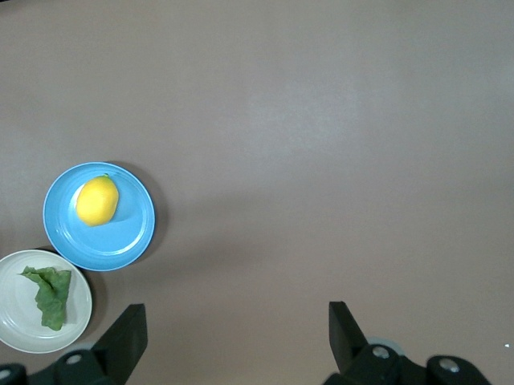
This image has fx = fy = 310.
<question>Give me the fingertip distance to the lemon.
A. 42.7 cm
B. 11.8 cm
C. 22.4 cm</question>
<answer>A. 42.7 cm</answer>
